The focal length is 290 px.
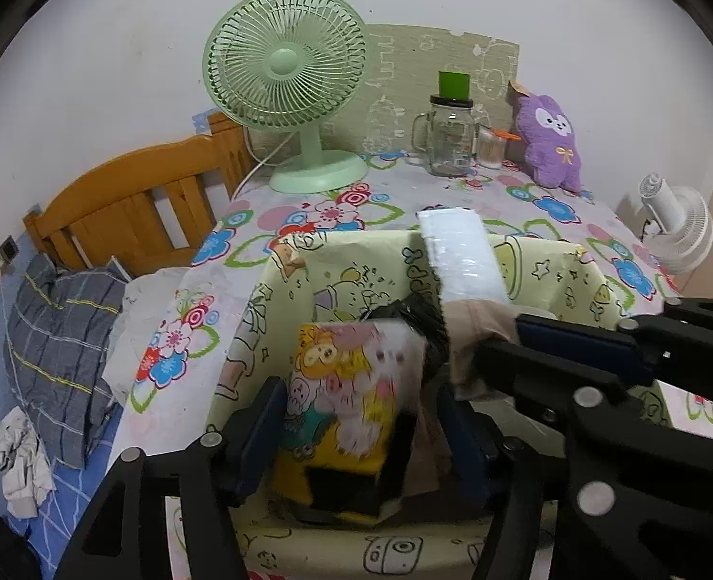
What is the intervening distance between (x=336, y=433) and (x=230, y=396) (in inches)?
1.68

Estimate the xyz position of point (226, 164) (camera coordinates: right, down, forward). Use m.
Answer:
(-0.272, -0.266, 0.534)

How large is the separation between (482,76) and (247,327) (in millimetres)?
639

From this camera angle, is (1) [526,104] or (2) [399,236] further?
(1) [526,104]

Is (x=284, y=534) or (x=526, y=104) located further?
(x=526, y=104)

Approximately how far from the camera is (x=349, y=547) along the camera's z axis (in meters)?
0.059

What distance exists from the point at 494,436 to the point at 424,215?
3.99 inches

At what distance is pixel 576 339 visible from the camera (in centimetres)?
7.4

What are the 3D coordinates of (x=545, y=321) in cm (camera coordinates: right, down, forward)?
(6.7, 1.0, 8.8)

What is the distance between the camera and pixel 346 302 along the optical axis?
0.191 meters

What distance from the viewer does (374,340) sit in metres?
0.107

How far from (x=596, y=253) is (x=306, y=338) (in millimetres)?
406

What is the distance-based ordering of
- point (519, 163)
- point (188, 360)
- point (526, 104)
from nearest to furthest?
point (188, 360), point (526, 104), point (519, 163)

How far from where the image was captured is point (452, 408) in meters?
0.092

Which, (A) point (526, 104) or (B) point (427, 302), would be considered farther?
(A) point (526, 104)

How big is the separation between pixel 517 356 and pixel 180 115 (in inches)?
27.96

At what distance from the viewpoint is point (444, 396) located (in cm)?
10.1

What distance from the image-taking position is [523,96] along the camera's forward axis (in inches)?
17.20

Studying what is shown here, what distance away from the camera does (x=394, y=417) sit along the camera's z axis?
0.310 feet

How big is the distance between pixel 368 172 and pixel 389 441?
479 mm

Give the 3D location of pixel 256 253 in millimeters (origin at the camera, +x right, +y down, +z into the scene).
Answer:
(-118, -44, 333)

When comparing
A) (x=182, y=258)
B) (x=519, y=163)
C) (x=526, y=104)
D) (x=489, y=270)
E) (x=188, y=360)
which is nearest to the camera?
(x=489, y=270)

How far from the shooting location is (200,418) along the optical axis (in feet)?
0.608
